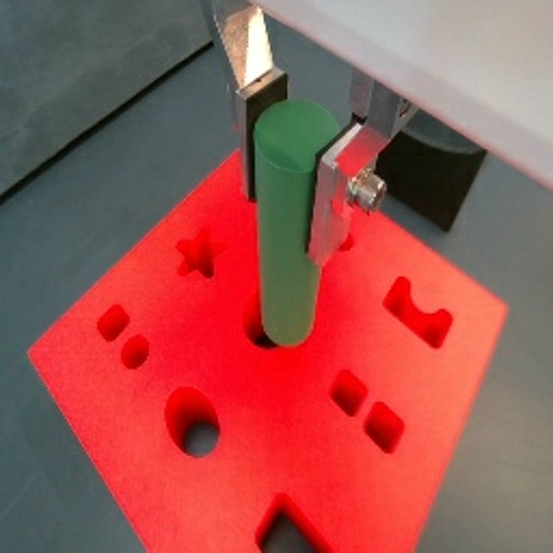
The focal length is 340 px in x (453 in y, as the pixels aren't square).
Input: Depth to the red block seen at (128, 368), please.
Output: Around 0.219m.
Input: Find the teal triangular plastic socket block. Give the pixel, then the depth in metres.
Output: Can't see any teal triangular plastic socket block.
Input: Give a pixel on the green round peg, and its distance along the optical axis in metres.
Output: (286, 227), 0.135m
